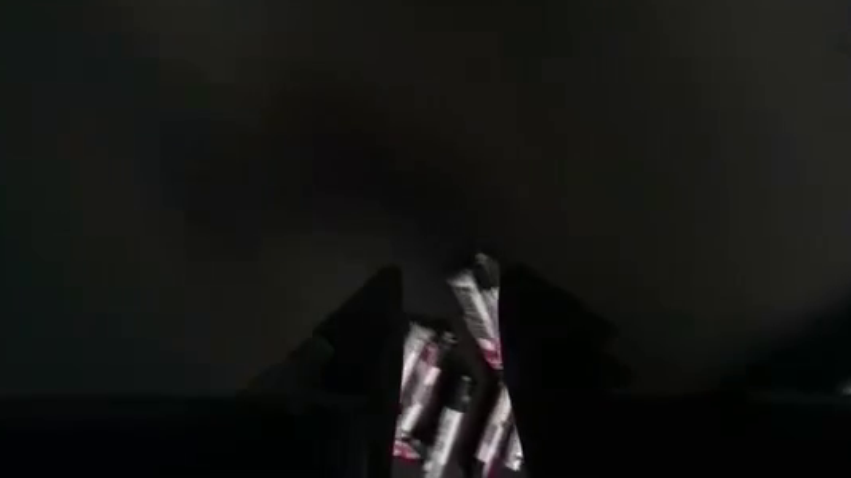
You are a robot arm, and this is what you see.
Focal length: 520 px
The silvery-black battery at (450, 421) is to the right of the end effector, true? Yes
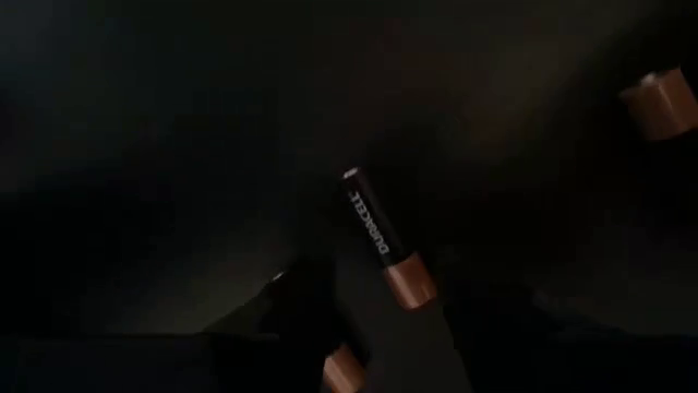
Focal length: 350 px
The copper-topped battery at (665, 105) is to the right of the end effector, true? Yes
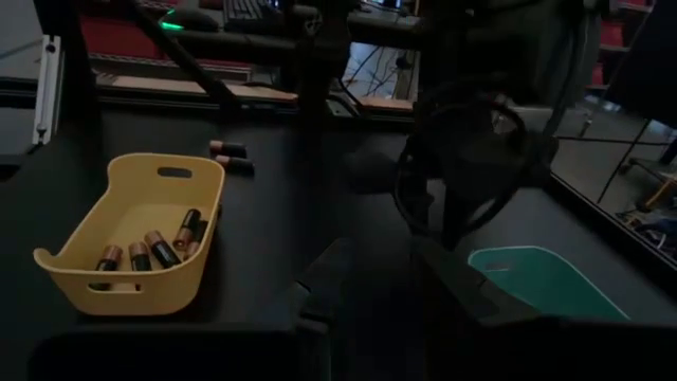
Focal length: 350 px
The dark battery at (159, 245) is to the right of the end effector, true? No
